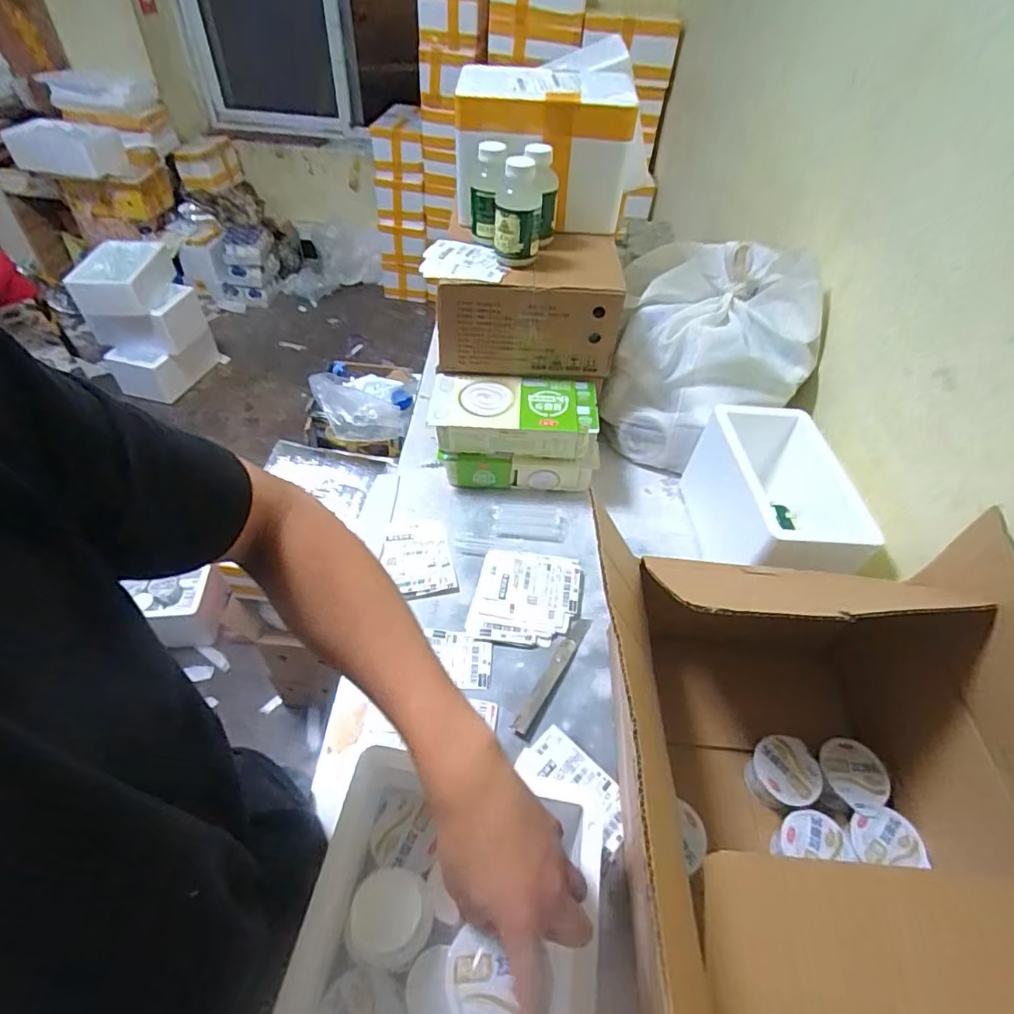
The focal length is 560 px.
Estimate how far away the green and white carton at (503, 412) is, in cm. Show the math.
Edge pixels: (428, 412), (599, 423)
Physical span parallel to the image plane ~ 26.3 cm
Span in pixels = sqrt((599 - 428)**2 + (423 - 412)**2) = 171 px
Depth = focal length * physical span / span in pixels = 560 * 26.3 / 171 = 86.1 cm
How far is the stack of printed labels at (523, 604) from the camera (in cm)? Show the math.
Edge pixels: (469, 605), (582, 605)
Physical span parallel to the image plane ~ 15.4 cm
Span in pixels = 582 - 469 = 113 px
Depth = focal length * physical span / span in pixels = 560 * 15.4 / 113 = 76.3 cm
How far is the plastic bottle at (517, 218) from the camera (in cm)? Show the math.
Edge pixels: (520, 155), (514, 268)
Physical span parallel to the image plane ~ 15.5 cm
Span in pixels = sqrt((520 - 514)**2 + (268 - 155)**2) = 113 px
Depth = focal length * physical span / span in pixels = 560 * 15.5 / 113 = 76.8 cm
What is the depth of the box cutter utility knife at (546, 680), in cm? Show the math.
Edge pixels: (582, 618), (519, 737)
Physical span parallel to the image plane ~ 16.8 cm
Span in pixels = sqrt((582 - 519)**2 + (737 - 618)**2) = 135 px
Depth = focal length * physical span / span in pixels = 560 * 16.8 / 135 = 69.7 cm
